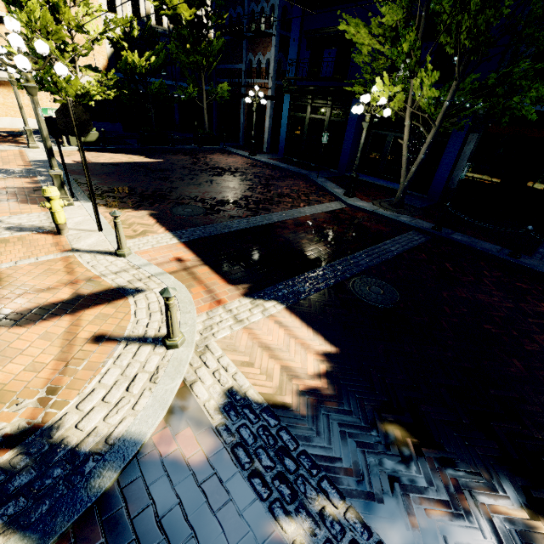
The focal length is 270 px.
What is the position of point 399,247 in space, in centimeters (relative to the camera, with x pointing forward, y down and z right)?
(730, -65, 341)

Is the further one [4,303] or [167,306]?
[4,303]

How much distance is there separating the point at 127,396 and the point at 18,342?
1712 mm

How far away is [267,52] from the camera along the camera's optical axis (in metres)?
17.1

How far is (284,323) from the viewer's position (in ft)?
14.0

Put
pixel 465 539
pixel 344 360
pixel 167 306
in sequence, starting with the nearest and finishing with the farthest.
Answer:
pixel 465 539
pixel 167 306
pixel 344 360

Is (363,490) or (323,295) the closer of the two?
(363,490)

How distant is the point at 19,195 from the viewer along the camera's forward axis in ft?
24.5

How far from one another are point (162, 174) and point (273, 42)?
12.0 metres

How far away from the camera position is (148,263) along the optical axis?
5.15 meters

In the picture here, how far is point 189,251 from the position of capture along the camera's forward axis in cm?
595

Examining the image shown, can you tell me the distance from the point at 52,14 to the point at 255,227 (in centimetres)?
1367

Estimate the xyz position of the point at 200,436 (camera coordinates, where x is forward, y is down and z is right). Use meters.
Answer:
(2.71, 1.64, -0.71)

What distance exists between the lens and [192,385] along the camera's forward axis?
10.4ft

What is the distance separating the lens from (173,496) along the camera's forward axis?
7.47 feet

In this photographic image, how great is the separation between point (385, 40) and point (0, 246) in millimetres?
10999

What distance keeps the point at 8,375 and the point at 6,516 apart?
1.51 meters

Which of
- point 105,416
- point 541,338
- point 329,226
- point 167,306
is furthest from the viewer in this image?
point 329,226

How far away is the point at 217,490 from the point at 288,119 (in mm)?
18519

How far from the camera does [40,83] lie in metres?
12.1

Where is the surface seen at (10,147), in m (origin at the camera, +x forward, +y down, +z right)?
(12.25, -5.61, -11.77)

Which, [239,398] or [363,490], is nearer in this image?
[363,490]

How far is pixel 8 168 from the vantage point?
9406 millimetres
